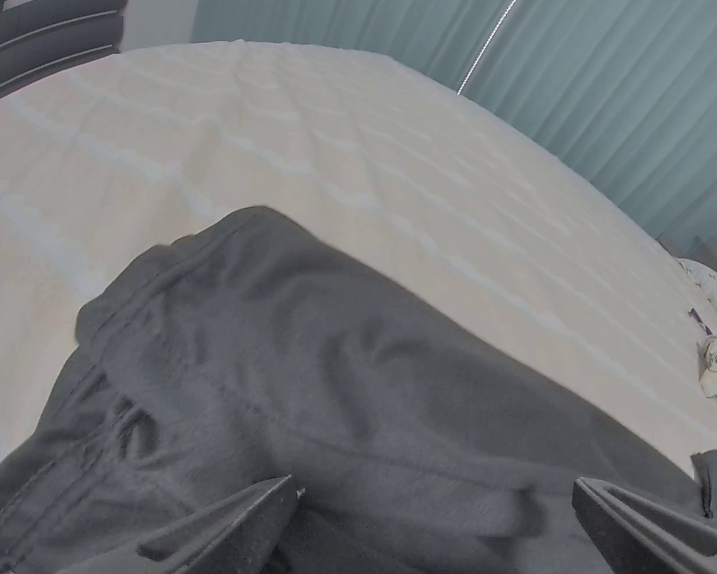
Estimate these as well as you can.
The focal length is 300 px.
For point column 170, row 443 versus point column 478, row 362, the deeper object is point column 478, row 362.
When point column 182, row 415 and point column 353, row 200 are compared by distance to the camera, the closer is point column 182, row 415.
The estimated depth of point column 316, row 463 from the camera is 9cm.
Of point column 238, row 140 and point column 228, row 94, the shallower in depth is point column 238, row 140.
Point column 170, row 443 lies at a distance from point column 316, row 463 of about 5cm.
